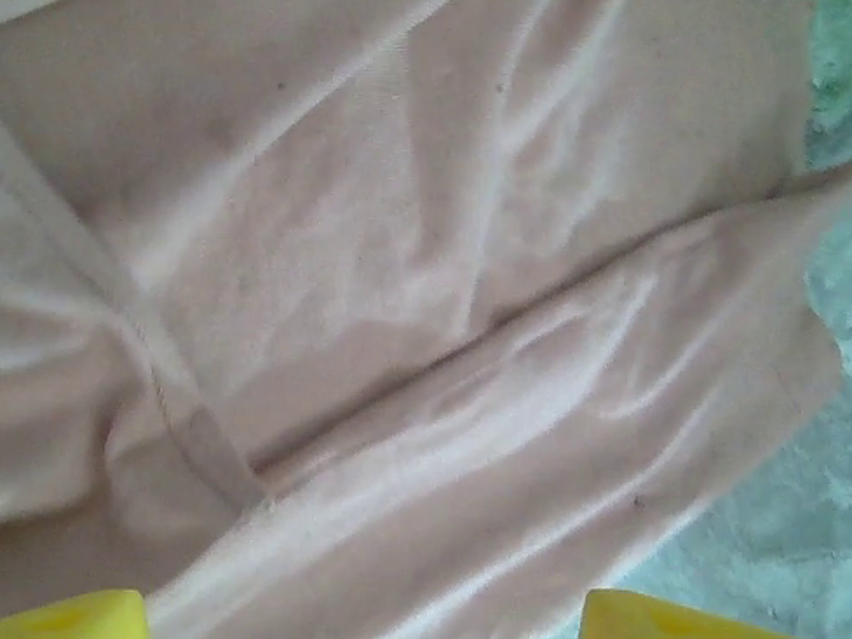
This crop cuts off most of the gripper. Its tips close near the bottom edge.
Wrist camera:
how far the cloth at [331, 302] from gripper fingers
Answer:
about 8.8 cm
